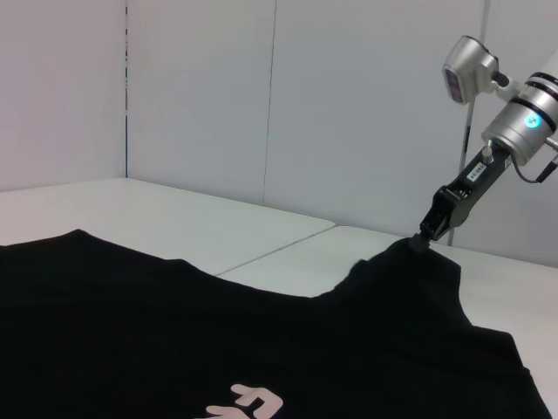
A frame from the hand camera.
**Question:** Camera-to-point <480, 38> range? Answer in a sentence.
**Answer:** In this image, the depth of point <480, 38> is roughly 80.1 cm.

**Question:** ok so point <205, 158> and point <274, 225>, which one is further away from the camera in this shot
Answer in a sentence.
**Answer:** Out of point <205, 158> and point <274, 225>, the one further from the camera is point <205, 158>.

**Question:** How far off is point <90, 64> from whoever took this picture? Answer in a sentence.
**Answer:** Point <90, 64> is at a depth of 110.5 cm.

